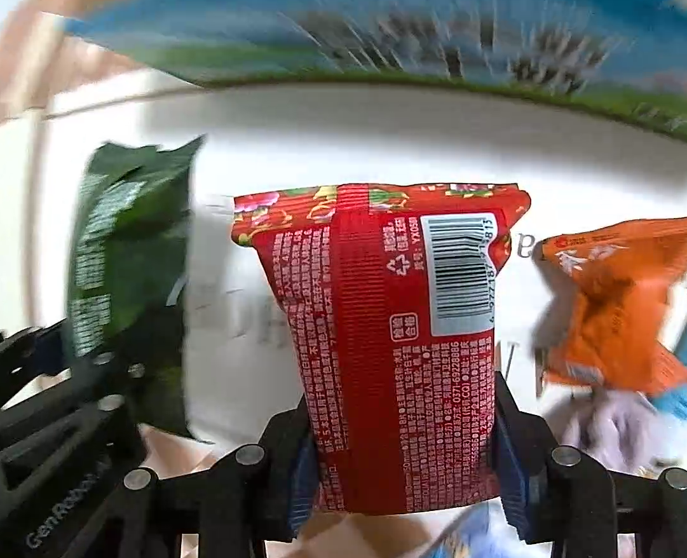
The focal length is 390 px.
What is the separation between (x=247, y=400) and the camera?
0.212 m

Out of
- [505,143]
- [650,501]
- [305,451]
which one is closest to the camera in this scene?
[650,501]

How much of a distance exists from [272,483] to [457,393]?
0.046 m

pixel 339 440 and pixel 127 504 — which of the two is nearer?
pixel 127 504

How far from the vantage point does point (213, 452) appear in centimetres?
22.7

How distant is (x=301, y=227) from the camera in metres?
0.085

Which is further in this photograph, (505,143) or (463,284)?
(505,143)

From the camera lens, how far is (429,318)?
0.264 feet

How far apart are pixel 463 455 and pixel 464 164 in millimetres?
124

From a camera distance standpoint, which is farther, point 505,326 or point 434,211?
point 505,326

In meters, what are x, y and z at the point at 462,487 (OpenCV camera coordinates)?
(0.030, 0.055, 0.089)

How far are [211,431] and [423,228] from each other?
20.6 cm

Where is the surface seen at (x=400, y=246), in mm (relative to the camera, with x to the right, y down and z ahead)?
(12, -7, 80)

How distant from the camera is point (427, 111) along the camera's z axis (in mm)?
165

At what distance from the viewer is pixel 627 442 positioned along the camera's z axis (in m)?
0.148

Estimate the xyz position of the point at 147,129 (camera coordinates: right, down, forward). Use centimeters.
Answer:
(-13.1, -9.5, 21.9)

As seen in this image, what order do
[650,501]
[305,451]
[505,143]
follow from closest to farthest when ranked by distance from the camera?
[650,501]
[305,451]
[505,143]

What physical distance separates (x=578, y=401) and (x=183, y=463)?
253mm

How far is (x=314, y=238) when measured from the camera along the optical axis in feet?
0.273

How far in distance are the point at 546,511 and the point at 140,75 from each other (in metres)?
0.306

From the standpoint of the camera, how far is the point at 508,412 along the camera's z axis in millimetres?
87

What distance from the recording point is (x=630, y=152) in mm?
136

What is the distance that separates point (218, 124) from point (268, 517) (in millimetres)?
196
